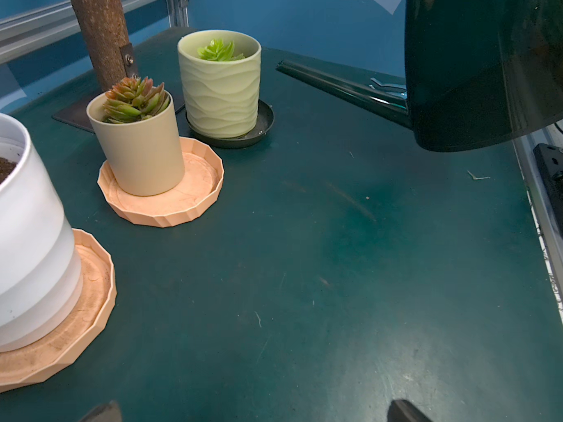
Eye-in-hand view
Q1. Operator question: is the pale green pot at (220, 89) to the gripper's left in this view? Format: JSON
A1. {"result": true}

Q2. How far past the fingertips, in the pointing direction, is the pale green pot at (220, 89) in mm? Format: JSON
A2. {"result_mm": 318}

